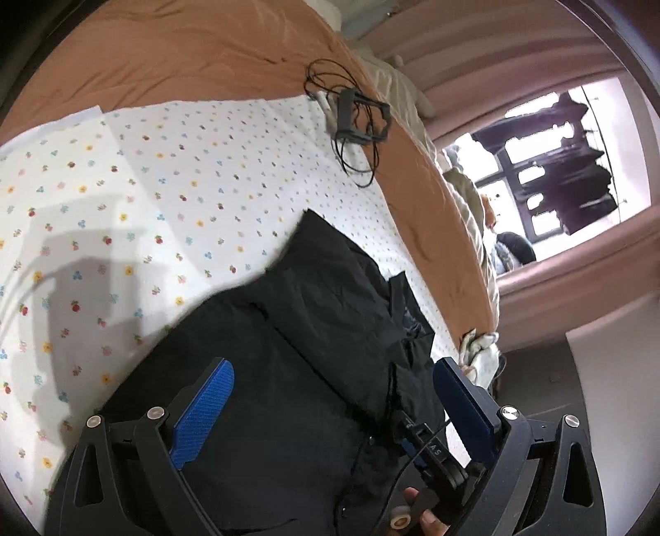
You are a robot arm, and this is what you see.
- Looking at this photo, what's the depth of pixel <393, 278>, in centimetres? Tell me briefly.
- Pixel <393, 278> sits 43.9 cm from the camera.
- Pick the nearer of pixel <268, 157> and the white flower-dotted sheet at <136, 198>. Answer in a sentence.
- Depth-wise, of pixel <268, 157> and the white flower-dotted sheet at <136, 198>, the nearer is the white flower-dotted sheet at <136, 198>.
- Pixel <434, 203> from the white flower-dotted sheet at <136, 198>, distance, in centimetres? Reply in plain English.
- Straight-line distance, pixel <434, 203> to the white flower-dotted sheet at <136, 198>: 65.2 cm.
